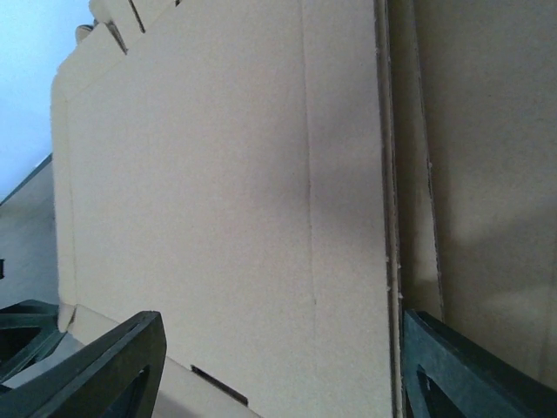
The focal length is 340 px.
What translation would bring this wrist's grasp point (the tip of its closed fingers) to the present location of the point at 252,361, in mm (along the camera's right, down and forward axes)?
(-13, 40, 70)

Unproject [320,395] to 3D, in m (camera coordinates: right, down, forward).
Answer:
(0.017, 0.074, 0.134)

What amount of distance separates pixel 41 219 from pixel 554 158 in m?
0.592

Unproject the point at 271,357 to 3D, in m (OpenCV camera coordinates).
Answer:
(-0.003, 0.069, 0.157)

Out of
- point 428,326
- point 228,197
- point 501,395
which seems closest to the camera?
point 501,395

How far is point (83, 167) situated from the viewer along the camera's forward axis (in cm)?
31.2

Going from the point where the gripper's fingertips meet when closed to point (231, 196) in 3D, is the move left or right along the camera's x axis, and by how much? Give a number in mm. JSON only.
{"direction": "left", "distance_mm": 26}

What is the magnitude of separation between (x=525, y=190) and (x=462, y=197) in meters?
0.017

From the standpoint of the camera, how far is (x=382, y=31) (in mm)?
114

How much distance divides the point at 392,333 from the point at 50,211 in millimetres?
514

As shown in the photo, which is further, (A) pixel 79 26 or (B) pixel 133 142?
(A) pixel 79 26

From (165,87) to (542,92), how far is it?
0.199 meters

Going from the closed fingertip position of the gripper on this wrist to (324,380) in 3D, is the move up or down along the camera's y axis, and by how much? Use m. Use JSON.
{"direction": "down", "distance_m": 0.033}

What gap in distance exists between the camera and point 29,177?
594 mm

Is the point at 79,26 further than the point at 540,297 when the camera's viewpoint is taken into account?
Yes

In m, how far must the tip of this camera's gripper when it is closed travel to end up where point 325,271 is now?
0.041

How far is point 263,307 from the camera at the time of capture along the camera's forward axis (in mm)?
162

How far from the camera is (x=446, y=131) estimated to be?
111mm

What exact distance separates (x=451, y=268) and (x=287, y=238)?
0.218ft

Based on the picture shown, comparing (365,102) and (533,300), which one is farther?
(365,102)

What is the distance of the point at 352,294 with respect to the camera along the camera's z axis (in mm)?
120

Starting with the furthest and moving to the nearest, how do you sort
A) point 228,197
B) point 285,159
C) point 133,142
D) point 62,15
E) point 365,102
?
point 62,15 → point 133,142 → point 228,197 → point 285,159 → point 365,102

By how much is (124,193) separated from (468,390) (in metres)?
0.254

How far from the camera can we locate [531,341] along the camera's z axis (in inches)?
3.68

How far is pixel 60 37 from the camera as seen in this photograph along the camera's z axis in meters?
0.299

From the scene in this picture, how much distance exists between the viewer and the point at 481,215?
0.341 feet

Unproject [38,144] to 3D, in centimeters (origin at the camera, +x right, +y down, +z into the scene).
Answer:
(-35.2, -9.4, 49.6)
